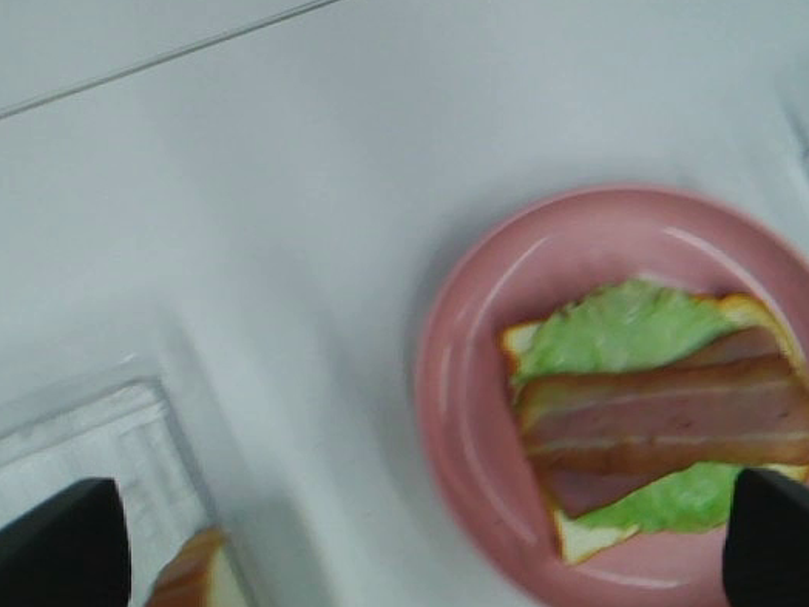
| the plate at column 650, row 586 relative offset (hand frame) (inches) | right 4.2; down 6.4; forward 7.2 |
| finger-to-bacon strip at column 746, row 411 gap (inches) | 10.3 |
